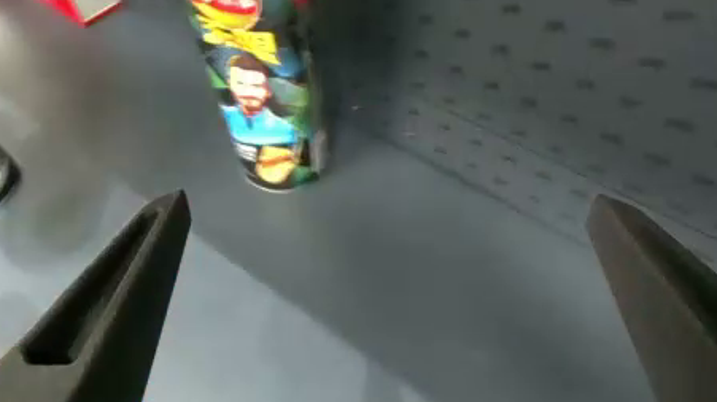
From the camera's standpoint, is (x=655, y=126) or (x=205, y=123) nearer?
(x=655, y=126)

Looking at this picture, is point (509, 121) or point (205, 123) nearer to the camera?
point (509, 121)

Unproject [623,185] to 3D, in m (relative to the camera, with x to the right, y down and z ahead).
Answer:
(0.161, -0.009, 0.316)

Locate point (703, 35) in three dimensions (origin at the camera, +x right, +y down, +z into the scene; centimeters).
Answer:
(15.7, -7.5, 23.9)

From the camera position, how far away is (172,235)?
11.0 cm

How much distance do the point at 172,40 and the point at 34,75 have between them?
0.128 metres

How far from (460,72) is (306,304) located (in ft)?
0.599

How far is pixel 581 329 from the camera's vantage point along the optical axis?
0.333m

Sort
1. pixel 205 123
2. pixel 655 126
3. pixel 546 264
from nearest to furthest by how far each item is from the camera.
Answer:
pixel 655 126 → pixel 546 264 → pixel 205 123

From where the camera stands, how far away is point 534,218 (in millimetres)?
378

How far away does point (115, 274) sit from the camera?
0.308 ft

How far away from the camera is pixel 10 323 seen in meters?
0.337

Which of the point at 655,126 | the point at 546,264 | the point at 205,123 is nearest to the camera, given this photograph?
the point at 655,126

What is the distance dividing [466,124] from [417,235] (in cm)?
8.6

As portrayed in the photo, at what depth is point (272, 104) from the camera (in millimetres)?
324

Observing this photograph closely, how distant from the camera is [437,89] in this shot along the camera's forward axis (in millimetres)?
359

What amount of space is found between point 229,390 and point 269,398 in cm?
2.5

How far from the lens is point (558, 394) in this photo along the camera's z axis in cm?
30.9

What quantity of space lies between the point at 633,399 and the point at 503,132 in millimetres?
184

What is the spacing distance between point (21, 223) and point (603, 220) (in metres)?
0.412

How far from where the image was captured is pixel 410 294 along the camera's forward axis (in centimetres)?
35.1

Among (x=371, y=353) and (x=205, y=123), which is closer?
(x=371, y=353)

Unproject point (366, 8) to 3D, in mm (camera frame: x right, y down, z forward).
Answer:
(5, -127, 349)
